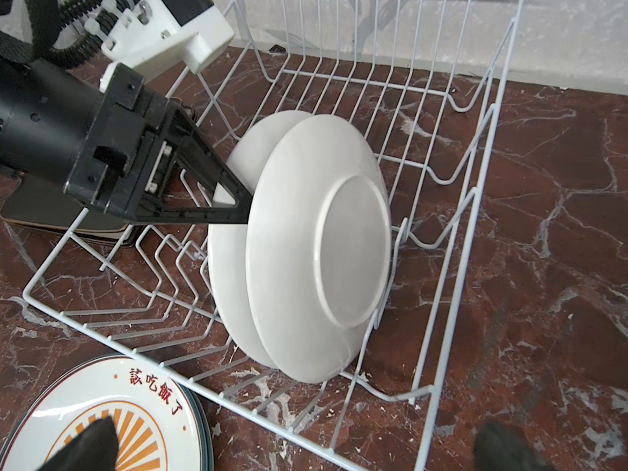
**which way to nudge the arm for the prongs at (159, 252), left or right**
Left, no doubt.

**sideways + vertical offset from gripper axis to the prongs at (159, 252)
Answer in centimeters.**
It's 15.6 centimeters to the left and 13.7 centimeters down in the gripper's frame.

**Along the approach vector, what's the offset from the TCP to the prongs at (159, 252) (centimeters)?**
Approx. 32.6 centimeters.

